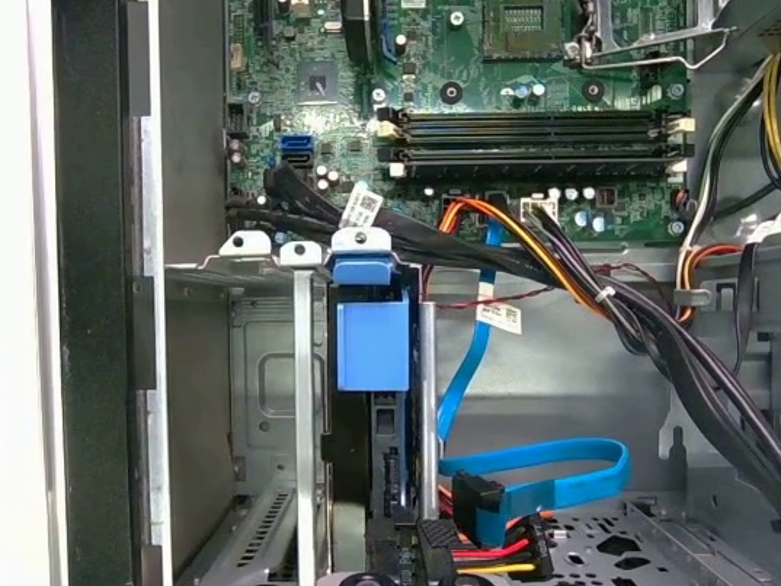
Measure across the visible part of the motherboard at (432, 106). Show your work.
Actual size: about 24.3 cm
Endpoints: (229, 106), (687, 106)
Size in pixels = 687 - 229 = 458 px
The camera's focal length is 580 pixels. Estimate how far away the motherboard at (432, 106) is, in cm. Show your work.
Depth = focal length * actual size / size in pixels = 580 * 24.3 / 458 = 30.8 cm
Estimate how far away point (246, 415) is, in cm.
32.5
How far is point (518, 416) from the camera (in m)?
0.33
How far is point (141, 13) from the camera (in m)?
0.16
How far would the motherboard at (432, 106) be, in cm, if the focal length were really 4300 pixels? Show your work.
Depth = focal length * actual size / size in pixels = 4300 * 24.3 / 458 = 228.1 cm
